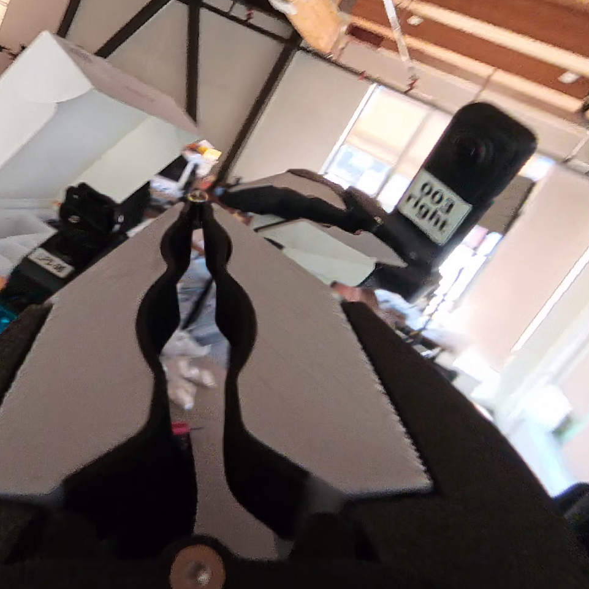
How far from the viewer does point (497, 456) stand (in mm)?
77

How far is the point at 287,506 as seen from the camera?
0.07 metres

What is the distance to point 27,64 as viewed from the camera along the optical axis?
44.2cm

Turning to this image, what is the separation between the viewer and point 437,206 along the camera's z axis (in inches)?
12.45

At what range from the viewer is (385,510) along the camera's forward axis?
0.221 ft

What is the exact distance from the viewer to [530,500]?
0.07 metres

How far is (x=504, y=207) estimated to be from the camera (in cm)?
260.0

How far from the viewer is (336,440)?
7.4 centimetres

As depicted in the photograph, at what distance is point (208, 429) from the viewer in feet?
2.12
